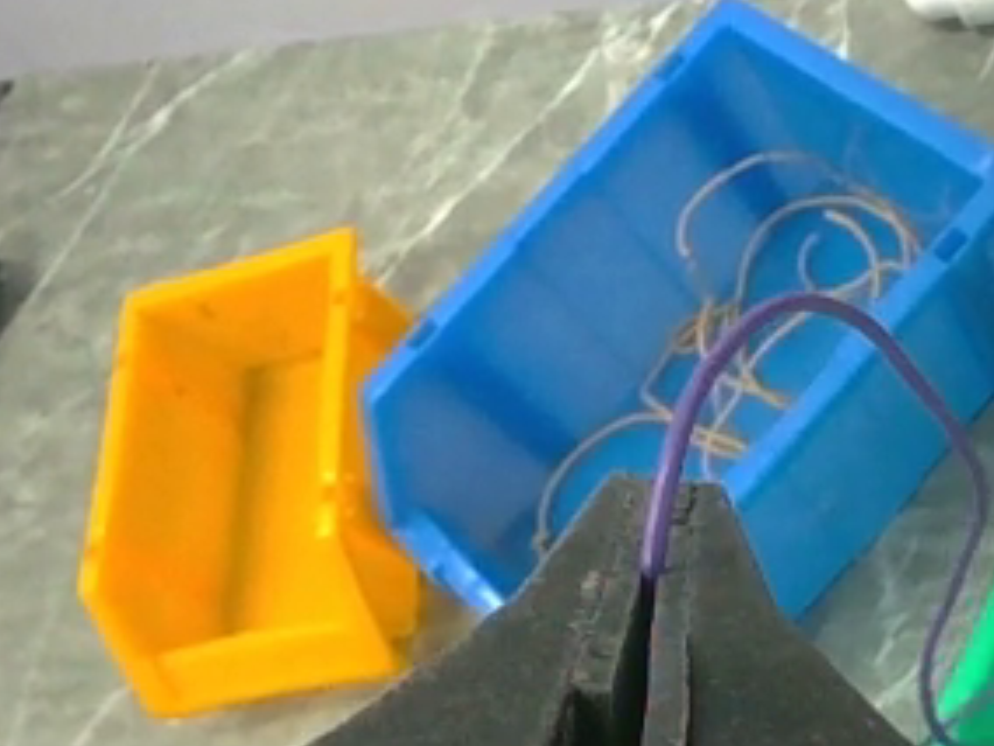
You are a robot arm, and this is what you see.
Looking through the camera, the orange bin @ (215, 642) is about 60.5 centimeters away.
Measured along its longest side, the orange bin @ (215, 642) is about 18.3 centimeters.
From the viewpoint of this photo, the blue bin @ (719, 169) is 60.2 centimeters away.
